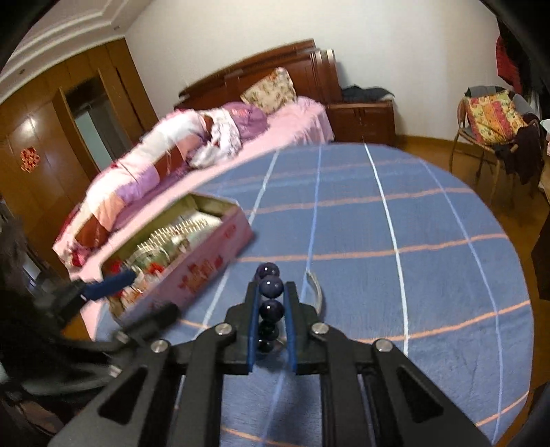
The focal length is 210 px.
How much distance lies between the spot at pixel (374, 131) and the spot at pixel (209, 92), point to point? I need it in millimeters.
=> 1715 millimeters.
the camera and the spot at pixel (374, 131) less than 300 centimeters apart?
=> Yes.
